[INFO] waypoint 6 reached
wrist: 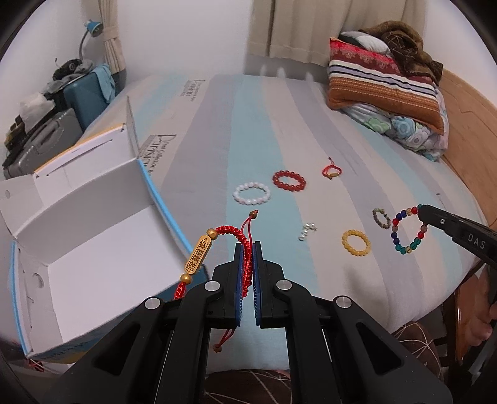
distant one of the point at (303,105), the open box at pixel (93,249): the point at (303,105)
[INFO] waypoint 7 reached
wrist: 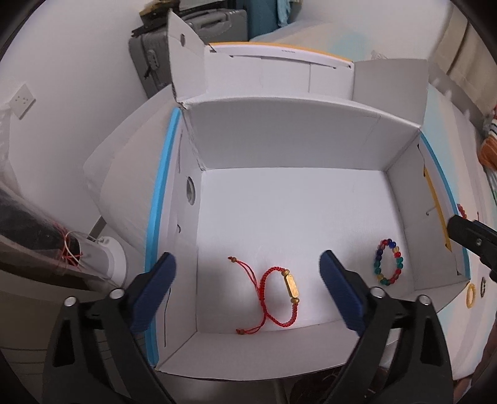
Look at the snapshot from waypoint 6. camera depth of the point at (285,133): 0.61 m
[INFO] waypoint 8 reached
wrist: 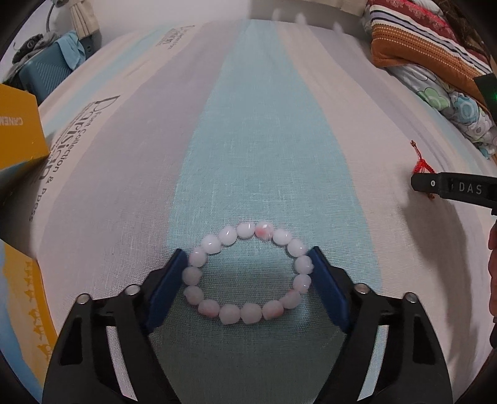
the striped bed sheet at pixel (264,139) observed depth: 0.17 m
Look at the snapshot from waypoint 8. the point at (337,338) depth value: 0.09 m
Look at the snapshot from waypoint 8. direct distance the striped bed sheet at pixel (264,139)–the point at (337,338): 0.17 m
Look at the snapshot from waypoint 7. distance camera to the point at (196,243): 0.23 m
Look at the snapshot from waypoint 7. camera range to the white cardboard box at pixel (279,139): 0.23 m
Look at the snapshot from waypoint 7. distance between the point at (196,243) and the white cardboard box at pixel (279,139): 0.16 m
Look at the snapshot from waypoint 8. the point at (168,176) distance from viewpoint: 0.15 m
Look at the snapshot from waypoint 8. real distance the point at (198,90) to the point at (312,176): 0.20 m
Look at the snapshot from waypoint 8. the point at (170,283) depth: 0.08 m
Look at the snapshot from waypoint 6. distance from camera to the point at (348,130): 0.71 m
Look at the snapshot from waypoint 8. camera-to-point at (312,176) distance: 0.15 m
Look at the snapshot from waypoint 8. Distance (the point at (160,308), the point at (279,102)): 0.24 m
